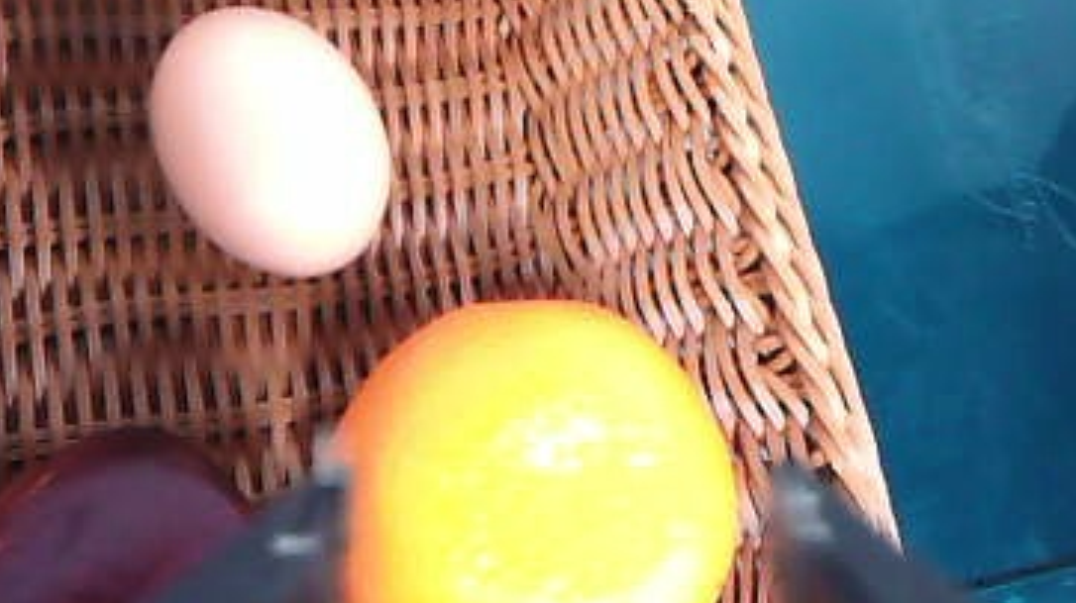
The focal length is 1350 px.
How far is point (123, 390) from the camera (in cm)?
27.6
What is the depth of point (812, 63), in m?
0.37
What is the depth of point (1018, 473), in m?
0.34
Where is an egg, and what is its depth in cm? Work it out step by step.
Location: (269, 123)
Opposite edges: (227, 10), (315, 275)
Span in the image = √((315 − 227)² + (275 − 10)²) = 279 px
Physical span ≈ 5.6 cm
Depth = focal length × physical span ÷ span in the image = 1350 × 5.6 ÷ 279 = 27.1 cm
